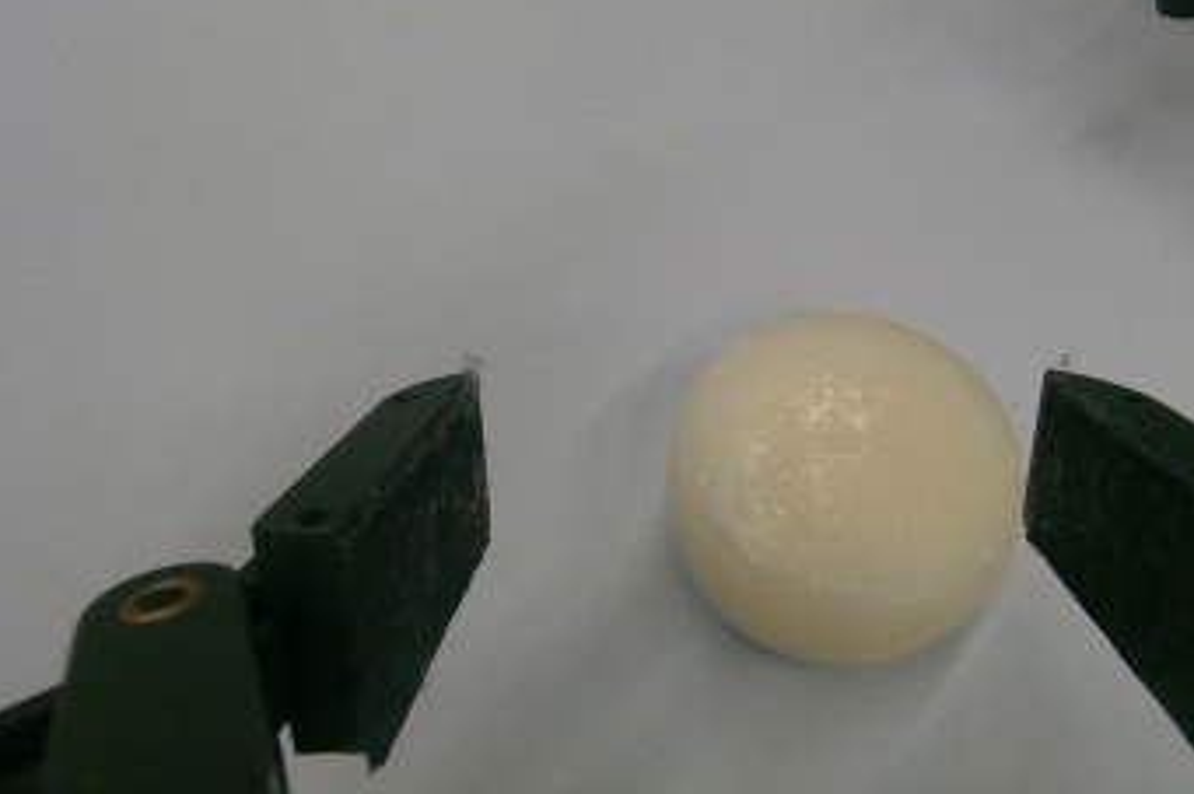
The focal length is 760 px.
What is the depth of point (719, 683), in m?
0.145
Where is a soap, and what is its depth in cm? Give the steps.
Position in the image: (845, 480)
Endpoints: (832, 664), (859, 315)
Span in the image = sqrt((859 - 832)^2 + (664 - 315)^2) = 350 px
Physical span: about 6.5 cm
Distance from the camera = focal length * physical span / span in the image = 760 * 6.5 / 350 = 14.1 cm
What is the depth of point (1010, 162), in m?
0.228
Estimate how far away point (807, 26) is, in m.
0.260
